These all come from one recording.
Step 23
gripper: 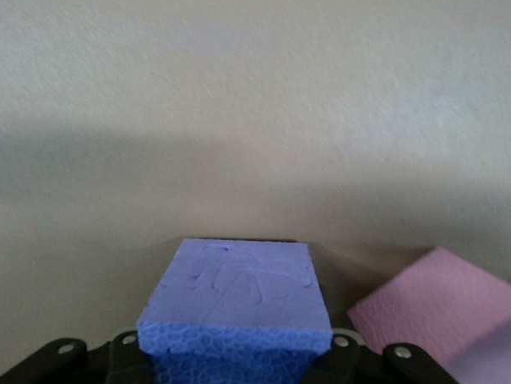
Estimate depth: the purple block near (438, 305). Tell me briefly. 13.6 cm from the camera.
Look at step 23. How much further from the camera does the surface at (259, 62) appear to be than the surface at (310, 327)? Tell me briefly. 5.1 cm.
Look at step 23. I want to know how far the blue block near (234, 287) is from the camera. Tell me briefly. 11.5 cm from the camera.
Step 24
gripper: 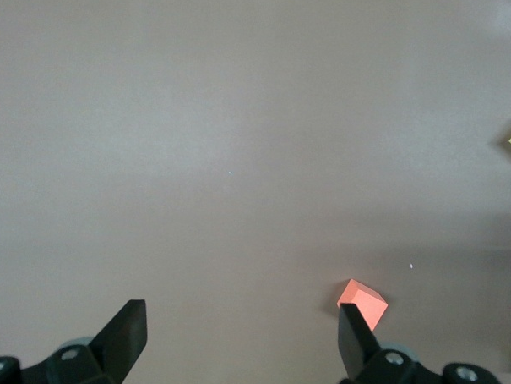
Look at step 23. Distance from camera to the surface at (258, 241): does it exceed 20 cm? Nope
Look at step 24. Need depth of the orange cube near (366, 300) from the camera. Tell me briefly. It's 59.0 cm away.
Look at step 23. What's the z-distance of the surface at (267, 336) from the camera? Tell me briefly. The camera is 9.5 cm from the surface at (267, 336).
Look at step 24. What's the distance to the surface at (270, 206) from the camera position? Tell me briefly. Its depth is about 64.5 cm.
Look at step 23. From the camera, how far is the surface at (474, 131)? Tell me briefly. The camera is 15.6 cm from the surface at (474, 131).
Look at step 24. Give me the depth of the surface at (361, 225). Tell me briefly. Around 63.7 cm.
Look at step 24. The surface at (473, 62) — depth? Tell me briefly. About 60.4 cm.
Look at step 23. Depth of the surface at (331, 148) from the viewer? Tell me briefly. Somewhere near 15.5 cm.
